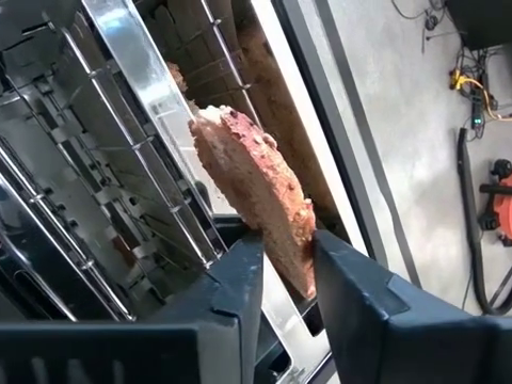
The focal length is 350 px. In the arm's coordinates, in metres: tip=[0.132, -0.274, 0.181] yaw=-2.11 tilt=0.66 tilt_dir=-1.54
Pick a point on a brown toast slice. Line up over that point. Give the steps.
Brown toast slice: at (246, 175)
Spot straight below the gripper: (289, 251)
Offset right in the image ≈ -0.016 m
Offset up in the image ≈ 0.023 m
Image right, in the arm's axes = (cos(yaw), sin(yaw)) = (cos(-2.11), sin(-2.11)) = (-0.513, -0.858)
Image up, in the arm's axes = (-sin(yaw), cos(yaw)) = (0.858, -0.513)
Move = offset right · image right + offset up · image up = -0.016 · (-0.513, -0.858) + 0.023 · (0.858, -0.513) = (0.028, 0.002) m
Goal = tip + move = (0.132, -0.274) + (0.028, 0.002) = (0.160, -0.272) m
Length of the move = √(0.028² + 0.002²) = 0.028 m
Already lined up (within 0.02 m)? 0.028 ≥ 0.02, so no
